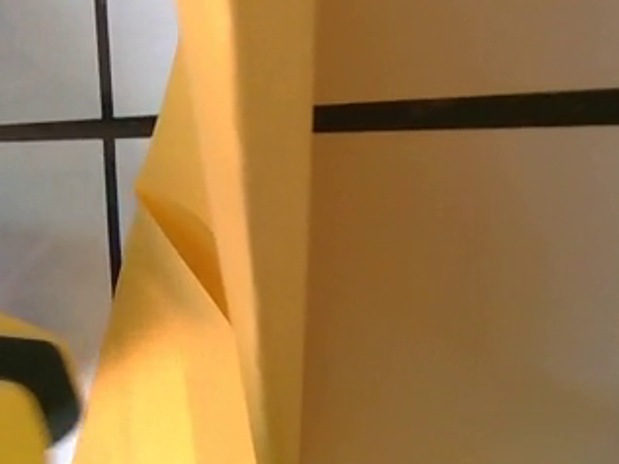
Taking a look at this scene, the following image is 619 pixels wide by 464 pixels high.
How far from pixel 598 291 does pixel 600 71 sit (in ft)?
0.08

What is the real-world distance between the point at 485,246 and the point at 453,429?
2.5 centimetres

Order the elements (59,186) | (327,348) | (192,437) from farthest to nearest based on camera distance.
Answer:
(59,186) > (192,437) > (327,348)

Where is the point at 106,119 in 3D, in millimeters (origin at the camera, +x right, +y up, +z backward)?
(-39, 21, -145)

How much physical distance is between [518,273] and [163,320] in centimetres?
6.9

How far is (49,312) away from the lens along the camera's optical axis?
0.17 meters

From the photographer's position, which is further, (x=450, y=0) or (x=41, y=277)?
(x=41, y=277)

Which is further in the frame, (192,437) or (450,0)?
(192,437)

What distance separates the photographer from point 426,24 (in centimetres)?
9.7

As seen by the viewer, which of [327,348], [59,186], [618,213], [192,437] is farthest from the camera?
[59,186]

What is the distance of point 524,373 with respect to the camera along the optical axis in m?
0.09

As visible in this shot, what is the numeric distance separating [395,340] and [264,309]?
34 mm

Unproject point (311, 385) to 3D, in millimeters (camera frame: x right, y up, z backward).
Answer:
(0, -23, -117)

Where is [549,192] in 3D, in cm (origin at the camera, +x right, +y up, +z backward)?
(2.7, 0.5, -8.9)

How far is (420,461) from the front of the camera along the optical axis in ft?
0.35

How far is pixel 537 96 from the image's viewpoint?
0.09 meters

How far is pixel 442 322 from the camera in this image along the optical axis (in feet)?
0.33

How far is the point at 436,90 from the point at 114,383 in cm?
9.1

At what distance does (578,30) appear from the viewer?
0.09 metres

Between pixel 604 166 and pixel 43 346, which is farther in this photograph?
pixel 43 346

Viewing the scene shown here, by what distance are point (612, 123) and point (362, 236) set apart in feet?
0.12

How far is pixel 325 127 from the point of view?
4.32 inches

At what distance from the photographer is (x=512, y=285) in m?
0.09
